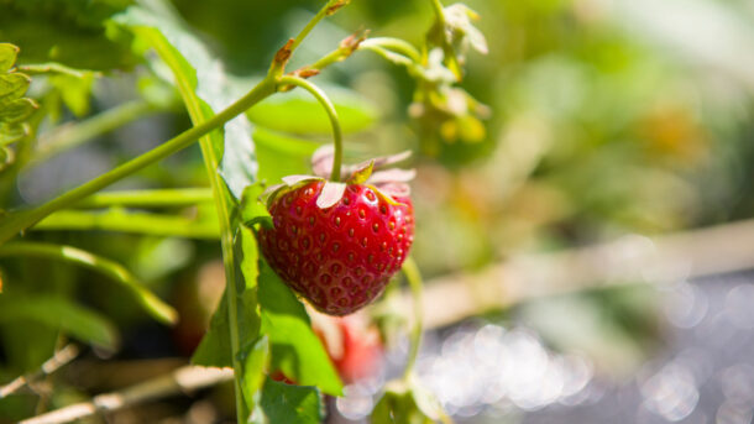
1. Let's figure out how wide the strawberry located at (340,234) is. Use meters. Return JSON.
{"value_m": 0.03}
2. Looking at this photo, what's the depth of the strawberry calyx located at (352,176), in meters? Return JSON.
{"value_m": 0.21}
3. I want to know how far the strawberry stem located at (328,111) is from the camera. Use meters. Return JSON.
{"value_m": 0.20}
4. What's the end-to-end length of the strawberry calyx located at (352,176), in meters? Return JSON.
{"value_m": 0.03}
